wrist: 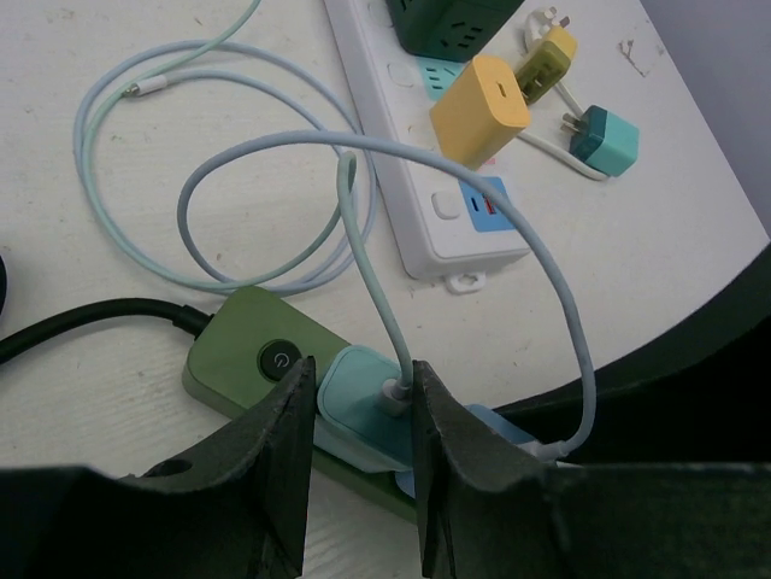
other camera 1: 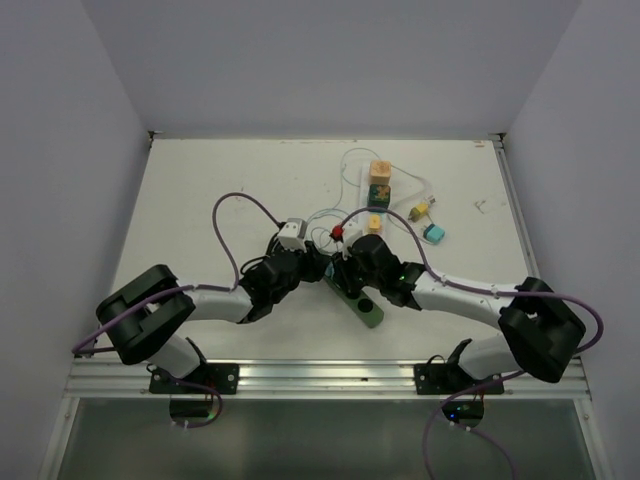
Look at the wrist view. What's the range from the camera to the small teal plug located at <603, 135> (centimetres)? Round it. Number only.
35
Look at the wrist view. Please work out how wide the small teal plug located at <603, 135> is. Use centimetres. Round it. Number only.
4
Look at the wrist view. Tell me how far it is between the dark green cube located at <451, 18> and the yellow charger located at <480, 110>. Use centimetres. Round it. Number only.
6
